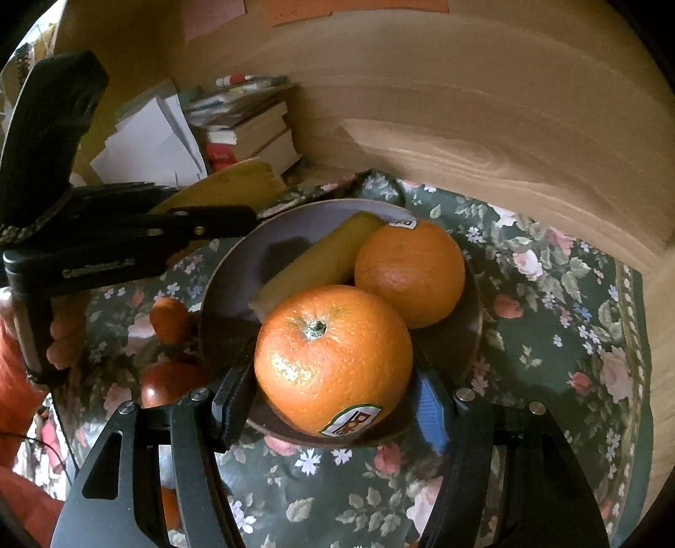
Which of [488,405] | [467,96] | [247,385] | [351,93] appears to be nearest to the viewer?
[488,405]

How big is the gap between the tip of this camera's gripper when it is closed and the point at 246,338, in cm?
7.3

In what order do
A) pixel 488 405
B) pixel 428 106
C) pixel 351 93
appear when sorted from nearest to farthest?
pixel 488 405
pixel 428 106
pixel 351 93

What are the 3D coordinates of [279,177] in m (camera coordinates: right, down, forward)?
(-0.032, -0.064, 0.153)

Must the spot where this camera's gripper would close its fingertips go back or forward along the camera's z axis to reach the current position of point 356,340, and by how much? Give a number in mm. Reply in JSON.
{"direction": "back", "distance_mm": 48}

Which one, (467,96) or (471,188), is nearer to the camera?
(467,96)

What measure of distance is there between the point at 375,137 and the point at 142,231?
0.871ft

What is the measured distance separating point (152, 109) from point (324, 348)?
0.340 meters

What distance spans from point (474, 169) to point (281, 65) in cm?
25.9

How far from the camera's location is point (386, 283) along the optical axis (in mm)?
132

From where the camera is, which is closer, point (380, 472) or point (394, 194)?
point (380, 472)

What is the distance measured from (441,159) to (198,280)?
0.277 meters

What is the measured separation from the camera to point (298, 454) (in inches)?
4.88

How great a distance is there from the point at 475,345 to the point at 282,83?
334mm

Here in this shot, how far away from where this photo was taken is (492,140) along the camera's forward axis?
0.192 meters

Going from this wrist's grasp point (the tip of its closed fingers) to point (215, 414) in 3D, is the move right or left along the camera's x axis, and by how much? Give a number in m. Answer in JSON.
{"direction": "left", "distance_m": 0.035}

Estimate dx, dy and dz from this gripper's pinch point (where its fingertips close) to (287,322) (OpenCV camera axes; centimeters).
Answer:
(-1.6, -2.1, -3.8)

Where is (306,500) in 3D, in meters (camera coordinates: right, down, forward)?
(-0.013, 0.122, 0.105)

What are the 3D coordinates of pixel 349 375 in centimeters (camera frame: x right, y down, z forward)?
(0.6, 3.0, 7.6)

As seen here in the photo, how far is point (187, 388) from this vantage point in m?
0.117

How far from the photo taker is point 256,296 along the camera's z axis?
0.520 feet

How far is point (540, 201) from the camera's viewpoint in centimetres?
20.0

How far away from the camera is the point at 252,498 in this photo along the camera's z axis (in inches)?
4.19

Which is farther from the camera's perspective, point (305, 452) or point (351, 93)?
point (351, 93)

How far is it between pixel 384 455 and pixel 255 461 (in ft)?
0.246

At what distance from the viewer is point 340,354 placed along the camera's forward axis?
7.9 cm

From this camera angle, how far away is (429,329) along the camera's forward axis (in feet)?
0.512
